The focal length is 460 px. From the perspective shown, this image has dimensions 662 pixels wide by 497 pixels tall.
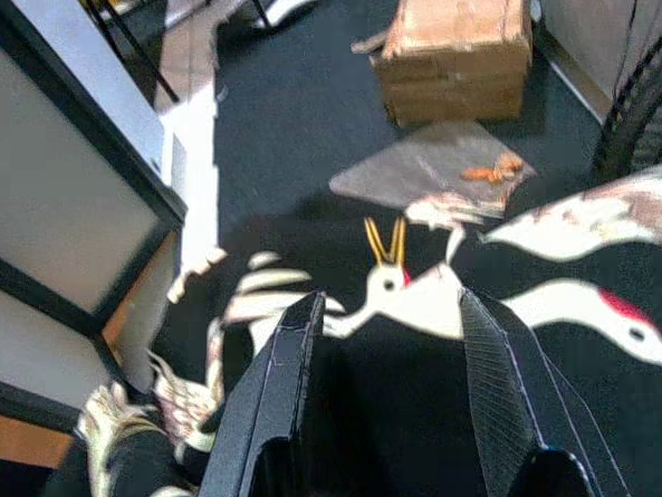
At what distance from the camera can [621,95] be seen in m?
0.329

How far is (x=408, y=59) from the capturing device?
91.1 centimetres

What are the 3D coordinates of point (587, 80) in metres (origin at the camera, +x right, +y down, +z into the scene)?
(0.524, -0.342, 0.923)

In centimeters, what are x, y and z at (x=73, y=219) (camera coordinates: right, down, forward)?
(-47.9, -5.4, 85.0)

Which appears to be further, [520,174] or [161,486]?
[520,174]

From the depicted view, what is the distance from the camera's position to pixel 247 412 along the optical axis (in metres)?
0.073

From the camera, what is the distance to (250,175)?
1084mm

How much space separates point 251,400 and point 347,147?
102.1 cm

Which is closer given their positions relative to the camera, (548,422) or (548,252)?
(548,422)

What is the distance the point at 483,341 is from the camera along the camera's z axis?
91 mm

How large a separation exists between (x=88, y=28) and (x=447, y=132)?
29.87 inches

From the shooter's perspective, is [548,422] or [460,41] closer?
[548,422]

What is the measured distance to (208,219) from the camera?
104.5cm

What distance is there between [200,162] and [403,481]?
1.131 meters

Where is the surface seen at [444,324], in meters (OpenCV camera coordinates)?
(0.029, 0.019, 0.116)

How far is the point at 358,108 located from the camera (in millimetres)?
1121

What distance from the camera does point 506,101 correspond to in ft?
3.077

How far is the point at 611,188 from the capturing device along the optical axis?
140 millimetres

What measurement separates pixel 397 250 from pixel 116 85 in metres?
0.976

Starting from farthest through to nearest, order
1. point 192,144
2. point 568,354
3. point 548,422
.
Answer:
1. point 192,144
2. point 568,354
3. point 548,422

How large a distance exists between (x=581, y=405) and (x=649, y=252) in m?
0.076

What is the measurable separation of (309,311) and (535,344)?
4.5 centimetres

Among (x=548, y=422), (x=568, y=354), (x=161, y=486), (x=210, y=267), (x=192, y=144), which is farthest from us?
(x=192, y=144)
